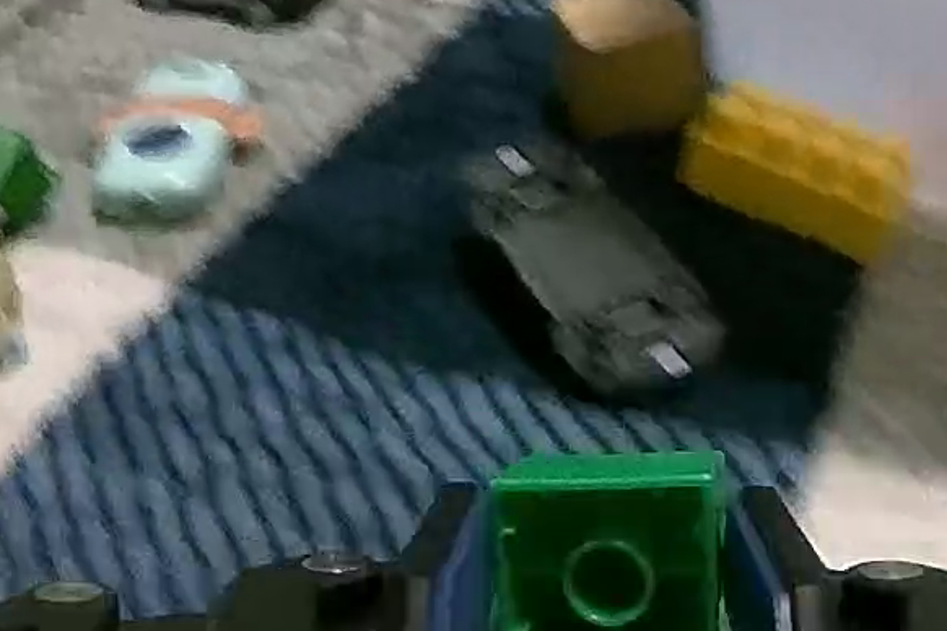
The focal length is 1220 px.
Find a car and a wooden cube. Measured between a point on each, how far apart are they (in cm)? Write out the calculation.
Car: at (627, 314), depth ≈ 23.0 cm
Wooden cube: at (627, 65), depth ≈ 29.2 cm
Gap across the image ≈ 5.5 cm
Depth gap = 29.2 - 23.0 = 6.2 cm
Distance = sqrt(gap across the image^2 + depth gap^2) = sqrt(5.5^2 + 6.2^2) = 8.3 cm
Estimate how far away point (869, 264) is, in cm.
26.5
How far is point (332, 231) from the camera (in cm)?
26.1
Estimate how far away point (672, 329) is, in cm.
22.9
